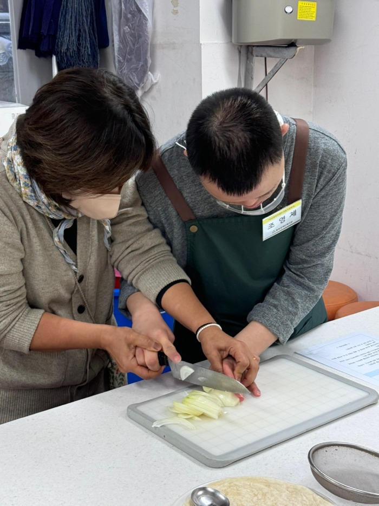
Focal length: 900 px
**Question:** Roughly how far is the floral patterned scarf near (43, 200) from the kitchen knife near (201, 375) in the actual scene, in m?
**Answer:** About 0.51 metres

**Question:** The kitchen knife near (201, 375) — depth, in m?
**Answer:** About 1.97 metres

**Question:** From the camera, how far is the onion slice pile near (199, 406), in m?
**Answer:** About 1.88 metres

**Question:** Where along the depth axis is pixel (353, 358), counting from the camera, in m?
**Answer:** About 2.15 metres

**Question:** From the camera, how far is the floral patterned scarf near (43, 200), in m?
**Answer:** About 1.94 metres

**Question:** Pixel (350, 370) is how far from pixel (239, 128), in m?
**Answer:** About 0.63 metres

